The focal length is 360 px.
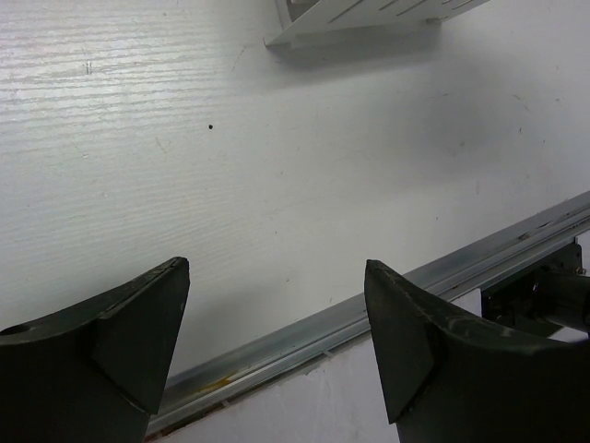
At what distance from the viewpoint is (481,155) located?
0.38 meters

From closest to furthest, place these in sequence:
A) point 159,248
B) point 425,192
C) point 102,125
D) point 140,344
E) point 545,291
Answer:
point 140,344, point 102,125, point 159,248, point 425,192, point 545,291

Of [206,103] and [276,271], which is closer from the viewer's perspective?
[206,103]

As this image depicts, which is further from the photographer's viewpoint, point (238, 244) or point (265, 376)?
point (265, 376)

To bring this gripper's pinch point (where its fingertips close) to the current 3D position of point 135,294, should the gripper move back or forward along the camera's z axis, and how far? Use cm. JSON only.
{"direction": "back", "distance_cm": 4.9}

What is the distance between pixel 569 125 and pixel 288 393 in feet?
1.55

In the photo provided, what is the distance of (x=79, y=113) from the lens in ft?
0.68

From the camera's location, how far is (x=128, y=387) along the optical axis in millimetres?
95

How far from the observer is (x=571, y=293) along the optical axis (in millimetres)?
393

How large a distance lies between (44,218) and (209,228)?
97mm

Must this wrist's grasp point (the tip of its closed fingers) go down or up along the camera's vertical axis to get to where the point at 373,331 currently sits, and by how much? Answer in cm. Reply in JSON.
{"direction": "down", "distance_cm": 2.3}

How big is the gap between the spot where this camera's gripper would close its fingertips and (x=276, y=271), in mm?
130

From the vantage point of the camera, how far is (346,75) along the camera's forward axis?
11.40 inches

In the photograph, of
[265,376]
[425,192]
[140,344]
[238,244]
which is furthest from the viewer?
[425,192]

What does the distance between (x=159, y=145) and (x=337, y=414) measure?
0.26m

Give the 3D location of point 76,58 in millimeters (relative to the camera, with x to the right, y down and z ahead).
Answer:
(-121, -95, 204)

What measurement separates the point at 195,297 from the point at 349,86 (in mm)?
203

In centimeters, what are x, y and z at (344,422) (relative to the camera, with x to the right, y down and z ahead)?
(5.0, 17.5, 31.9)

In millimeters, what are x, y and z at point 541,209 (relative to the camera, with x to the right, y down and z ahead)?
(314, -20, 443)

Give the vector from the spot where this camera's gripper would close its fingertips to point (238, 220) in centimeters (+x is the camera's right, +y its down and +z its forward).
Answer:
(-3.0, -2.0, 11.0)

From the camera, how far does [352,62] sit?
0.29 metres

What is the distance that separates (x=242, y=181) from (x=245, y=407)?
169 mm

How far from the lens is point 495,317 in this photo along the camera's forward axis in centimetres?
40.6

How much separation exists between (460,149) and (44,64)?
0.35m

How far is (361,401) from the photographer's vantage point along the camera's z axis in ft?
1.07

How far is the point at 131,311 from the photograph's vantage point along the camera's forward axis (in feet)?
0.32
